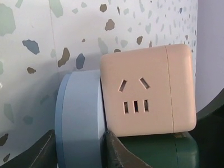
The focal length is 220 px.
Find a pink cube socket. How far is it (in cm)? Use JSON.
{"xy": [146, 89], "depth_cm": 13.6}
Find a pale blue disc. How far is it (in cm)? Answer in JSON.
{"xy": [78, 112], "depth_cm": 13.4}
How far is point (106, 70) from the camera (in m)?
0.140
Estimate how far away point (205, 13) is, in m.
0.574
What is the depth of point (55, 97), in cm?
18.8
